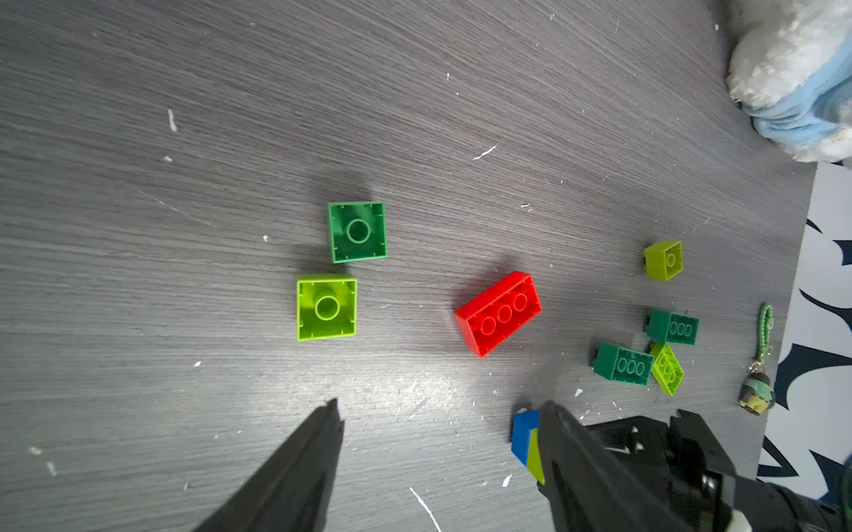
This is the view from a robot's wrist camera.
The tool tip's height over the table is 11.5 cm.
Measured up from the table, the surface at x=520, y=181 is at 0.0 cm.
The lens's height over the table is 19.5 cm.
